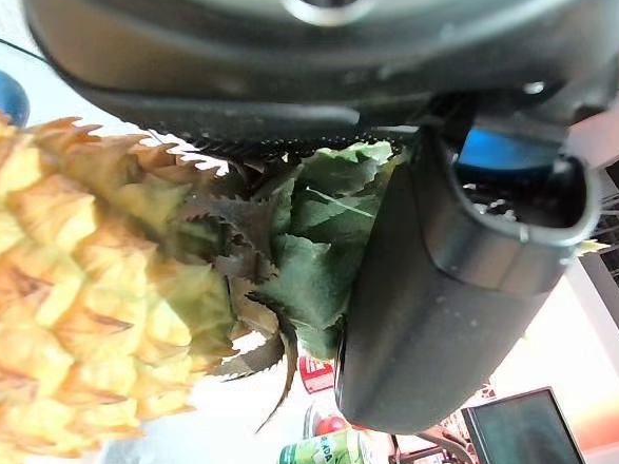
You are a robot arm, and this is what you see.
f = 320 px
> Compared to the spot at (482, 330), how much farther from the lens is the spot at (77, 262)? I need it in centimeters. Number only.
2.8
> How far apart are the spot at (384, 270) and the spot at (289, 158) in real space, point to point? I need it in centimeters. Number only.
3.7
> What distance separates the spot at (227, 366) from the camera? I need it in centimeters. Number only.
9.9
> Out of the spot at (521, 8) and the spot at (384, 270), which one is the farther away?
spot at (384, 270)
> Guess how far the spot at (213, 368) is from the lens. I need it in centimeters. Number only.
9.9
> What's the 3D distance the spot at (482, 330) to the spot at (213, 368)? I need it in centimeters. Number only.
7.9
